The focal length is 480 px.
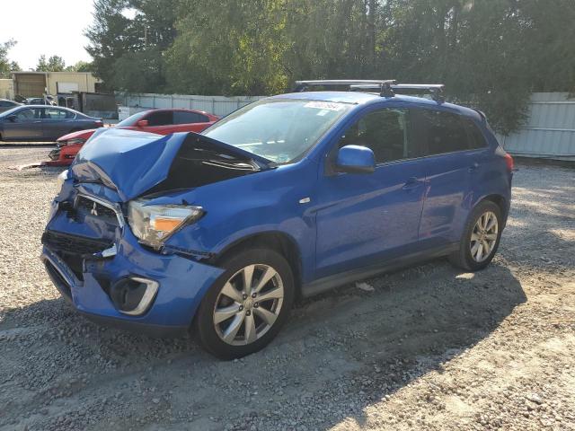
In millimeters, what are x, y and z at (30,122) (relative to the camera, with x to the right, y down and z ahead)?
(-8838, -3193, 16641)

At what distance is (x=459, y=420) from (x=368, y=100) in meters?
2.51

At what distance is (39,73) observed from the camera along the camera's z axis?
5738cm

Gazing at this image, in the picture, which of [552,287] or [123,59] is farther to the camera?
[123,59]

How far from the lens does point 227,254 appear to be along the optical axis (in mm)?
3088

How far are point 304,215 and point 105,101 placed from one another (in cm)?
2511

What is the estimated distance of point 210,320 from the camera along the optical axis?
3064 mm

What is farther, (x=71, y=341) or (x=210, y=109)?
(x=210, y=109)

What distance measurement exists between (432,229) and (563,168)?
12433 millimetres

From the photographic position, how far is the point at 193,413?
8.96ft

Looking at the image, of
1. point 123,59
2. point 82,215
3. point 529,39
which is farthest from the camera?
point 123,59

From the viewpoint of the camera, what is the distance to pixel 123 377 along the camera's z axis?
305 cm

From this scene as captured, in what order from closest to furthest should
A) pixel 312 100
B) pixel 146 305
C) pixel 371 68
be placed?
1. pixel 146 305
2. pixel 312 100
3. pixel 371 68

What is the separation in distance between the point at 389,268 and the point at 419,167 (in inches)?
36.5

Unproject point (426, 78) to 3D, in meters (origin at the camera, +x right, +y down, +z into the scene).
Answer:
(5.38, -5.31, 18.78)

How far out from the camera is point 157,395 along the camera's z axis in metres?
2.88

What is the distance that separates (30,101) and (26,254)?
1261 inches

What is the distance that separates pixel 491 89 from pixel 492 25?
82.0 inches

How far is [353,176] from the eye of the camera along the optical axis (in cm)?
372

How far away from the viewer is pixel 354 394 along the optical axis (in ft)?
9.70

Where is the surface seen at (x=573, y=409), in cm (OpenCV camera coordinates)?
(170, 116, 288)

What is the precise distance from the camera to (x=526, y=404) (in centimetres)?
292

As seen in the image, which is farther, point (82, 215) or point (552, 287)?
point (552, 287)
